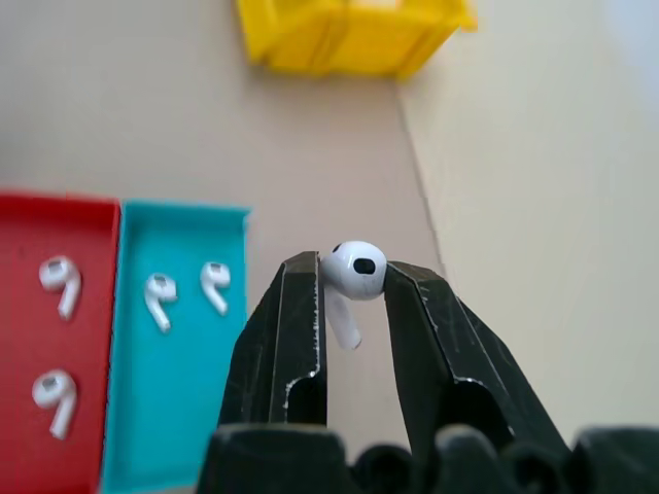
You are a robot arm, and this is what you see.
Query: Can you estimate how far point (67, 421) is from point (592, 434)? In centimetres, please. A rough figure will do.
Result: 23 centimetres
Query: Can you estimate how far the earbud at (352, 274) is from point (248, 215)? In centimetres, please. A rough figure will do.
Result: 19 centimetres
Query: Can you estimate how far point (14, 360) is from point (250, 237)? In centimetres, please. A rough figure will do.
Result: 14 centimetres
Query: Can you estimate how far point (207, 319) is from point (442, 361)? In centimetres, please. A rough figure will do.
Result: 20 centimetres
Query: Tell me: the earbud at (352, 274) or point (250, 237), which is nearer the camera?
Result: the earbud at (352, 274)
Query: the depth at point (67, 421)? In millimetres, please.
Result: 203 millimetres
